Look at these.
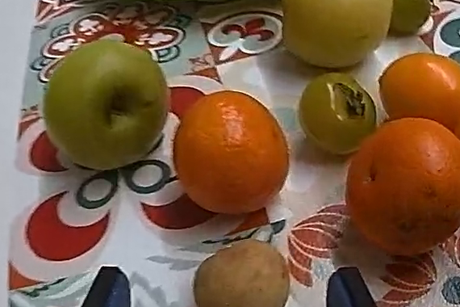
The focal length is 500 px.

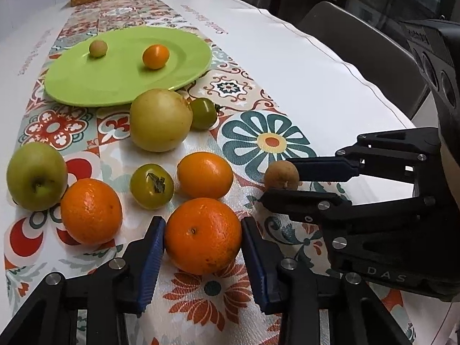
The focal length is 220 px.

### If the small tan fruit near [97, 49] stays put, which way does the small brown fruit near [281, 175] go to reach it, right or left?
left

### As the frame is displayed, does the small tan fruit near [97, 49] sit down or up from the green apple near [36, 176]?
up

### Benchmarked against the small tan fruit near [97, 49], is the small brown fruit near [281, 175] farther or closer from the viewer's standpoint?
closer

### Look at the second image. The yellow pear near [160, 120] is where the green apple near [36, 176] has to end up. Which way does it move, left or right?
right

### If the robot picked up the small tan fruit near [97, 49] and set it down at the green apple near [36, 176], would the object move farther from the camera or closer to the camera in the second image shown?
closer

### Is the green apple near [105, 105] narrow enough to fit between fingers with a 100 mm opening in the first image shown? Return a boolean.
true

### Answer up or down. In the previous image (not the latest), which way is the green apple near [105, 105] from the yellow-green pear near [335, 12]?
down

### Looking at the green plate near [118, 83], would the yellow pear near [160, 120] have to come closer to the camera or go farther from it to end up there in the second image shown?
farther

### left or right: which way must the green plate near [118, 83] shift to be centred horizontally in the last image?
right

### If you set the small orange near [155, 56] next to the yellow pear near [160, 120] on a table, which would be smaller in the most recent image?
the small orange

